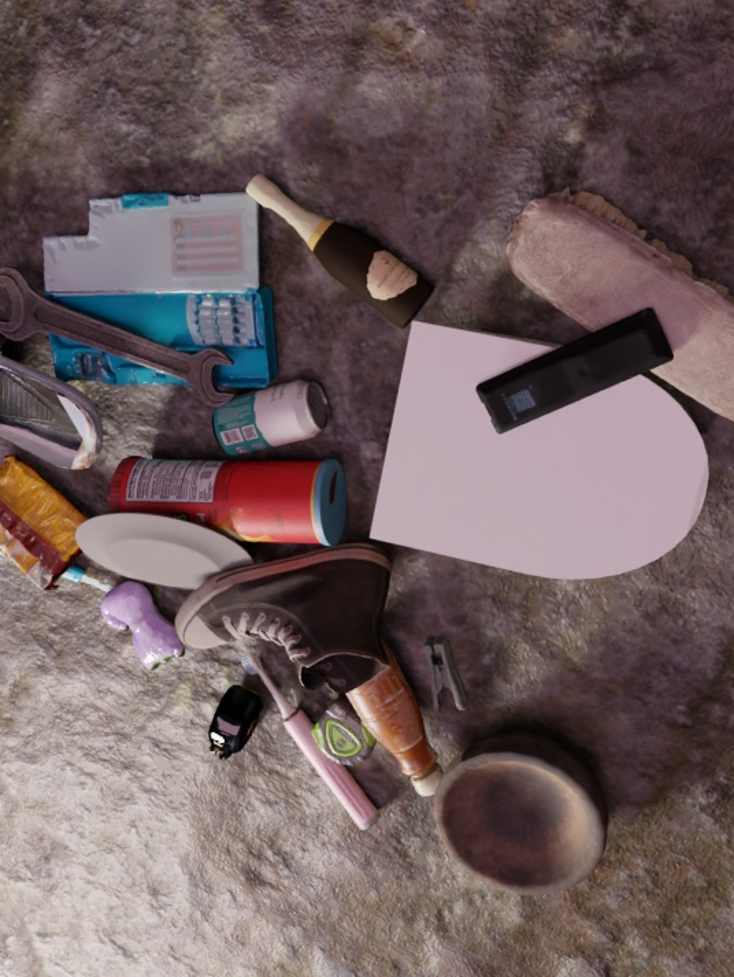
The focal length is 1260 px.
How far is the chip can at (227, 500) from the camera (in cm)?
120.3
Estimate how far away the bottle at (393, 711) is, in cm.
123.7
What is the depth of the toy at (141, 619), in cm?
133.1
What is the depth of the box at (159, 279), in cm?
117.6
